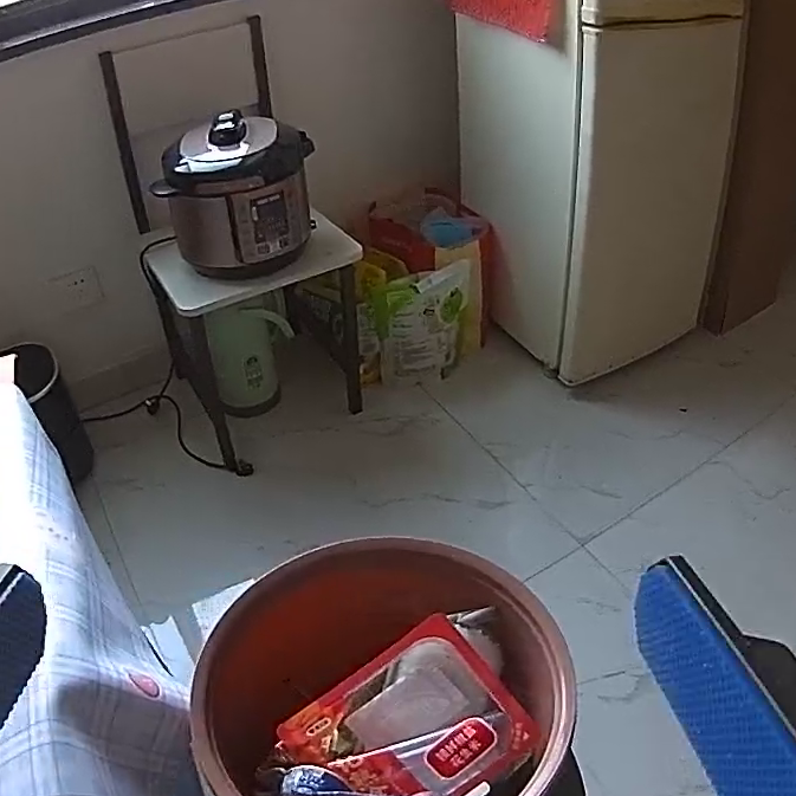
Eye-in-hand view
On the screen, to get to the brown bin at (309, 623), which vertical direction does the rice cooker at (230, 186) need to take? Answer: down
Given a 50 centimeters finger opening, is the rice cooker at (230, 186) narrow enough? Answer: yes
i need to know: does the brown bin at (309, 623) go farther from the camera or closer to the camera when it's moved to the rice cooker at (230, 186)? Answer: farther
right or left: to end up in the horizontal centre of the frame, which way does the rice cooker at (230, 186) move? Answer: right
